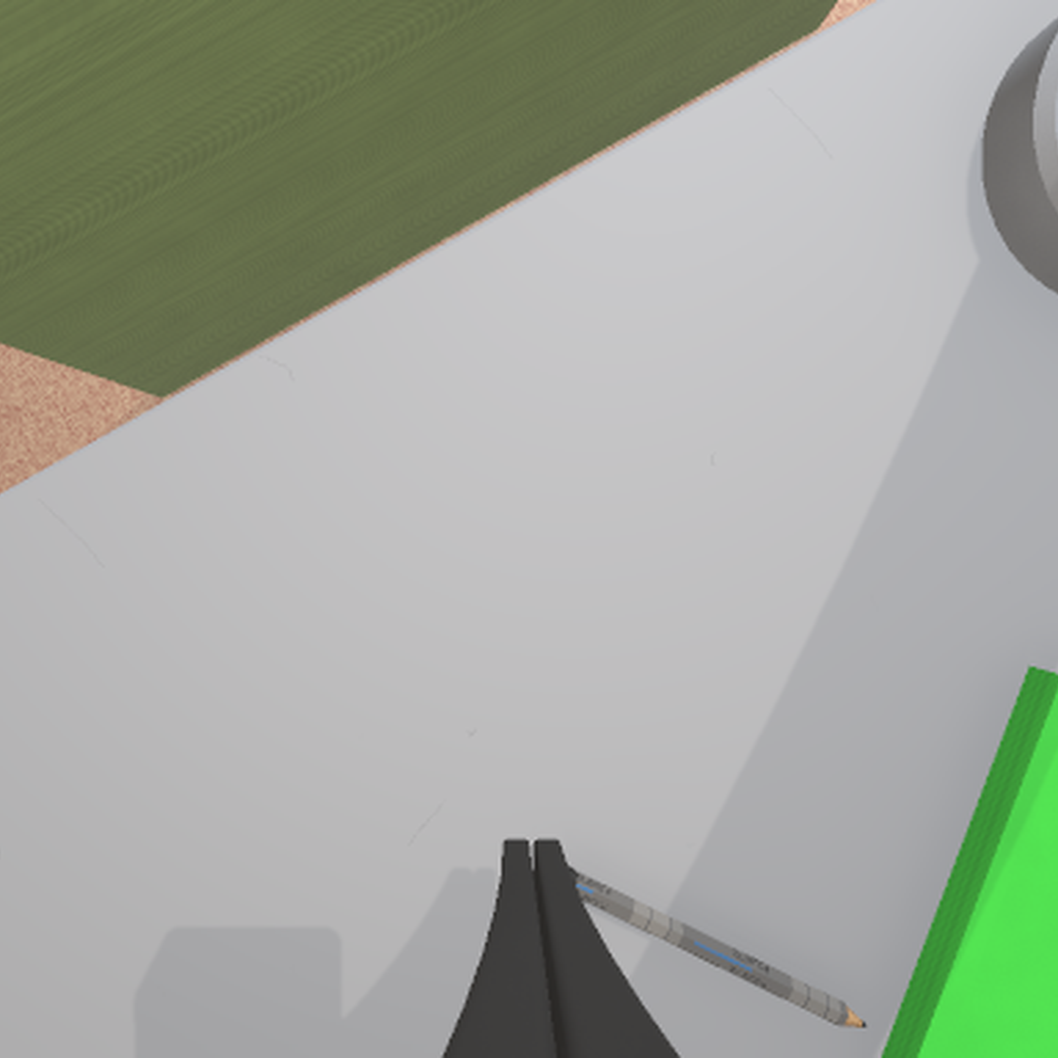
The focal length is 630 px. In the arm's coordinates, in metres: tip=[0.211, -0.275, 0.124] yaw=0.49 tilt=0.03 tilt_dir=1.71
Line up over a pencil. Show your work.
Pencil: at (714, 951)
Going straight down, the gripper lands at: (520, 783)
Error right in the picture: about 0.056 m
Error up in the picture: about -0.046 m
Picture right, in the arm's axes = (cos(yaw), sin(yaw)) = (cos(0.49), sin(0.49)) = (0.882, 0.471)
Picture up, in the arm's axes = (-sin(yaw), cos(yaw)) = (-0.471, 0.882)
Move = error right * picture right + error up * picture up = 0.056 * (0.882, 0.471) + (-0.046) * (-0.471, 0.882) = (0.071, -0.014) m
Goal = tip + move = (0.211, -0.275) + (0.071, -0.014) = (0.282, -0.289) m
Length of the move = sqrt(0.071^2 + (-0.014)^2) = 0.072 m
Lined up before moving (within 0.02 m)? 0.072 >= 0.02, so no
